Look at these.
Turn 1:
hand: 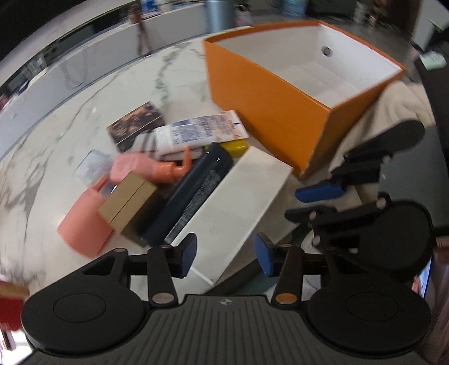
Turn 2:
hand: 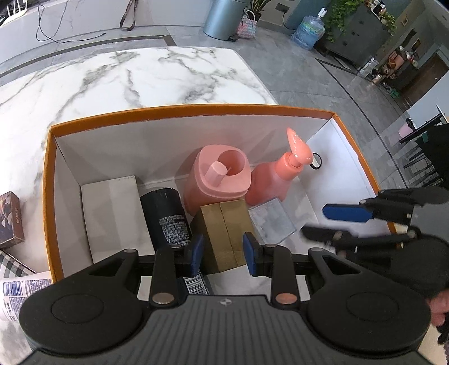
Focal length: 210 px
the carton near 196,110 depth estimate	151 mm
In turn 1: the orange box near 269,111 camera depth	225 mm
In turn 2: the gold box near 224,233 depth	173 mm
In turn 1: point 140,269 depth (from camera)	92 mm
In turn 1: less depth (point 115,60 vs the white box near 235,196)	the white box near 235,196
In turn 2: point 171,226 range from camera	184 mm
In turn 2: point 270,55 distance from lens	1405 mm
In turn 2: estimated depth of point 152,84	301 mm
